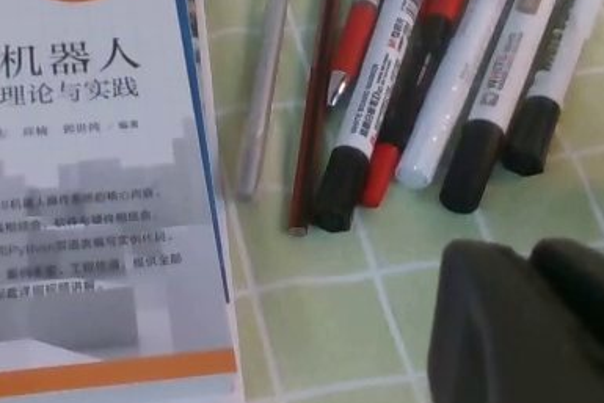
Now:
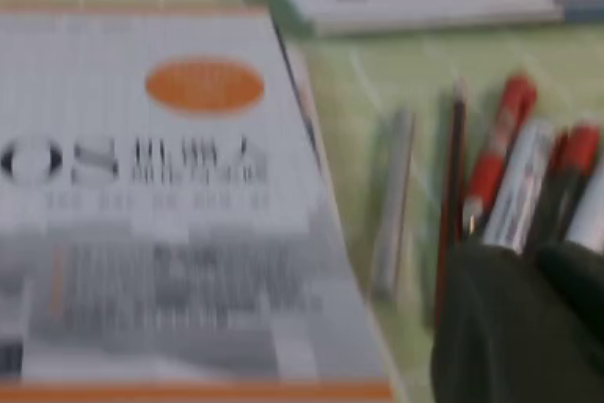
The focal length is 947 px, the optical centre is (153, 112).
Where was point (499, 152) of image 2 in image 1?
[372, 2]
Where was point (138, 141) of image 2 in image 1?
[7, 52]
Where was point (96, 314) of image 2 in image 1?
out of view
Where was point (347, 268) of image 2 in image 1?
[207, 212]
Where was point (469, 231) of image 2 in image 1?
[332, 108]
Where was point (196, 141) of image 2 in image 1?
[66, 46]
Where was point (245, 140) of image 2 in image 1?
[116, 40]
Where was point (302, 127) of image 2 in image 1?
[174, 18]
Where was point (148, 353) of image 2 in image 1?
[21, 333]
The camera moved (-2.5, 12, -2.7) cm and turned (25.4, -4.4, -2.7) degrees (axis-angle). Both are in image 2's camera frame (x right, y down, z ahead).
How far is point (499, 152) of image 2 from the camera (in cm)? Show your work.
In image 1: (372, 2)
Lens distortion: small
Corrected for the turn = (372, 2) rotated by (-25.4, 4.4, 2.7) degrees = (460, 450)
Parallax in y = 450 - 152 = 298 px
Pixels from centre = 450 - 112 = 338 px
Depth = (focal length * move down - pixels from centre * move ahead) / parallax = (947 * 12 - 338 * (-2.7)) / 298 = (11364 - (-912.6)) / 298 = 12276.6 / 298 = 41.2 cm
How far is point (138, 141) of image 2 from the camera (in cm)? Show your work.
In image 1: (7, 52)
Lens distortion: small
Corrected for the turn = (7, 52) rotated by (-25.4, 4.4, 2.7) degrees = (67, 483)
Parallax in y = 483 - 141 = 342 px
Pixels from centre = 483 - 112 = 371 px
Depth = (focal length * move down - pixels from centre * move ahead) / parallax = (947 * 12 - 371 * (-2.7)) / 342 = (11364 - (-1001.7)) / 342 = 12365.7 / 342 = 36.2 cm
